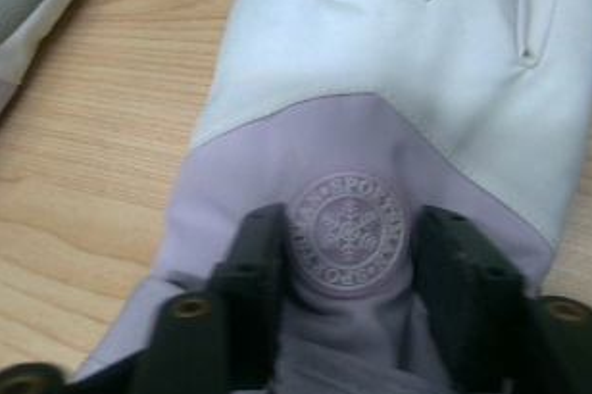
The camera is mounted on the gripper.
Operator: In photo terms, if a rope tied to the glove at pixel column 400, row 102 is pulled rightwards, does the glove move away from the centre or toward the centre?
Robot: away from the centre
Operator: In a per-half count of items, which half's total, right or left, does the glove not add to?
Robot: left
